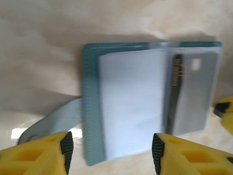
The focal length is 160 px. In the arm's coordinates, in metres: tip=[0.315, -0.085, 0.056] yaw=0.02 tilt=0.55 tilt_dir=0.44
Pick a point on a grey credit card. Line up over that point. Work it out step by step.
Grey credit card: at (193, 93)
Where the gripper would land: (91, 116)
Gap right in the picture ~ 0.106 m
Gap up in the picture ~ 0.007 m
Picture right, in the arm's axes = (cos(yaw), sin(yaw)) = (cos(0.02), sin(0.02)) = (1.000, 0.020)
Picture up, in the arm's axes = (-sin(yaw), cos(yaw)) = (-0.020, 1.000)
Move = gap right * picture right + gap up * picture up = 0.106 * (1.000, 0.020) + 0.007 * (-0.020, 1.000) = (0.106, 0.009) m
New position = tip + move = (0.315, -0.085) + (0.106, 0.009) = (0.421, -0.076) m
Length of the move = sqrt(0.106**2 + 0.009**2) = 0.106 m
Lined up to begin with (within 0.02 m)? 0.106 >= 0.02, so no
